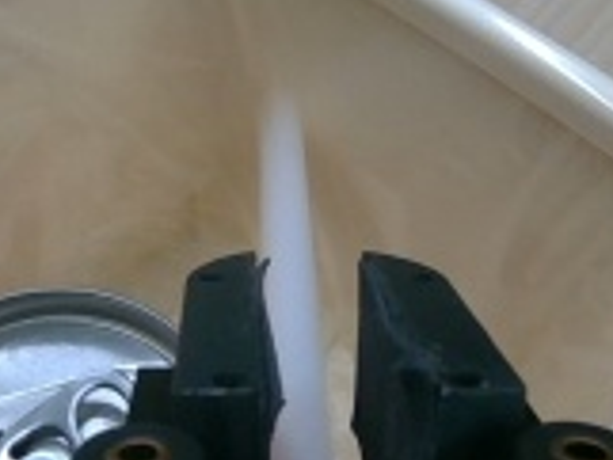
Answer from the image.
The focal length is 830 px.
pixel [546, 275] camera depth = 0.191 m
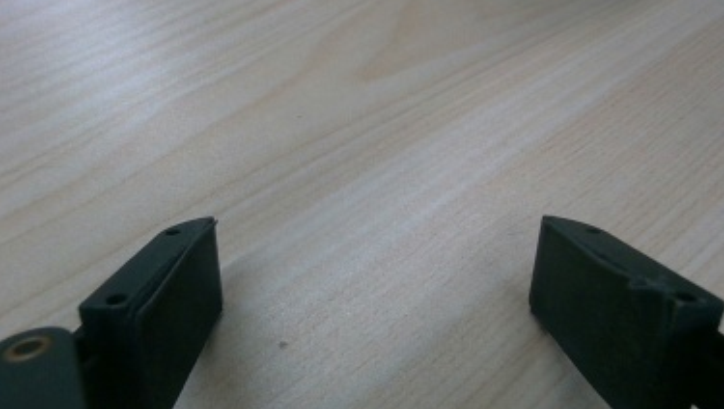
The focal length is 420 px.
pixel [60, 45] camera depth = 0.146 m
